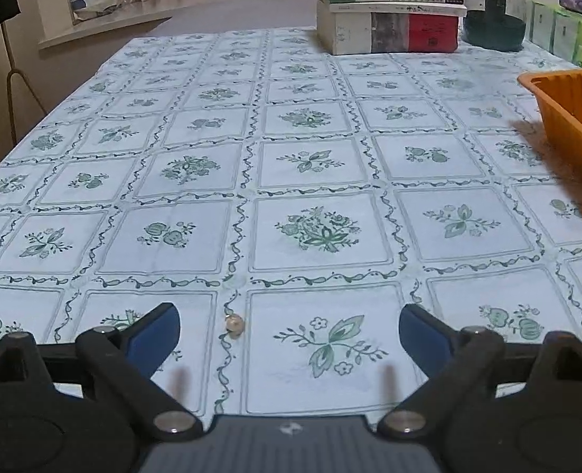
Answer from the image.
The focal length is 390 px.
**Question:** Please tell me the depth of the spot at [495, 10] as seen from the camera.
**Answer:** 54.2 centimetres

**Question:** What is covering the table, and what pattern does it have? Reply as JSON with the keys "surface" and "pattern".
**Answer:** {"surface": "tablecloth", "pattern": "squares with green leaves and flowers"}

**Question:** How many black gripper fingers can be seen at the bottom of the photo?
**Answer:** There are two black gripper fingers.

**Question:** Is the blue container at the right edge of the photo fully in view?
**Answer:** It's orange, not blue, and only partly in view.

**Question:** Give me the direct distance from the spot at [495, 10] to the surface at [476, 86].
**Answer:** 27.1 centimetres

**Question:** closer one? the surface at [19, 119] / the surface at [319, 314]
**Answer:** the surface at [319, 314]

